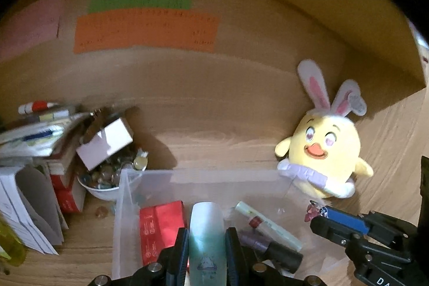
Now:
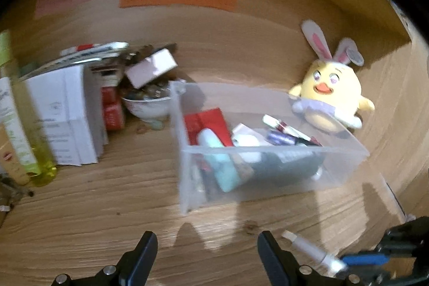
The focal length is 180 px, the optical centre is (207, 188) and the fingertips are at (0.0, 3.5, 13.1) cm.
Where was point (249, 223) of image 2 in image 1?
out of view
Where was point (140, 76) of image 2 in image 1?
[93, 156]
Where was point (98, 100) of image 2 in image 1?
[48, 190]
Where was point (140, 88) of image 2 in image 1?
[94, 168]
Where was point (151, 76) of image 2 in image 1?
[104, 156]
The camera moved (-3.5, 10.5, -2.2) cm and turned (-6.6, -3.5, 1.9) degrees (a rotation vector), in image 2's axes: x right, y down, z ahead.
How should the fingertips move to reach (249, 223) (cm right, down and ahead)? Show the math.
Match in image 1: out of view, so can't triangulate
Depth by eye ≈ 17.5 cm
Right of the camera ≈ 4.2 cm
Down from the camera ≈ 3.6 cm
From the fingertips = (right, down, depth) - fingertips = (4.2, 3.6, 17.5) - (0.0, 3.5, 13.1) = (4.2, 0.1, 4.4) cm
If I closed now, would that point be between the fingertips? no
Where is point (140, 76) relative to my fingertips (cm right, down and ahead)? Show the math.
Match in image 1: (93, 156)
Lens distortion: too large to triangulate
Depth by eye ≈ 21.4 cm
Right of the camera ≈ -9.8 cm
Down from the camera ≈ -16.3 cm
From the fingertips = (right, down, depth) - fingertips = (-9.8, -16.3, 21.4) - (0.0, 3.5, 13.1) = (-9.8, -19.8, 8.3) cm
If I closed now, would that point be between the fingertips? no
